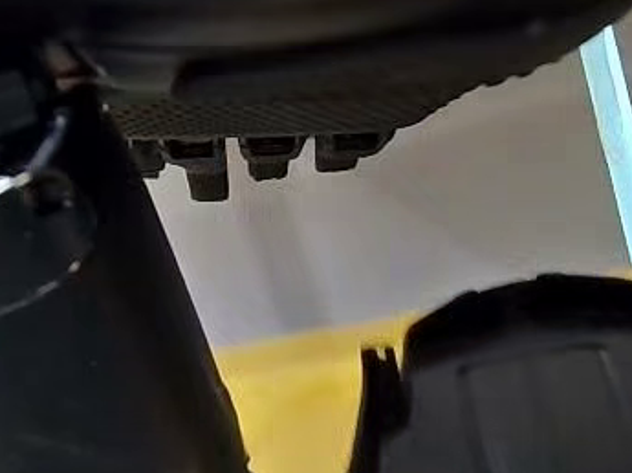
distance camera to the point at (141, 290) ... 67 millimetres.
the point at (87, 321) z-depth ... 62 millimetres.
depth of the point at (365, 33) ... 57 millimetres.
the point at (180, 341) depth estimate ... 74 millimetres.
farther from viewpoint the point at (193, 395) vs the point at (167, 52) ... The point at (193, 395).
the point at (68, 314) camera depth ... 61 millimetres.
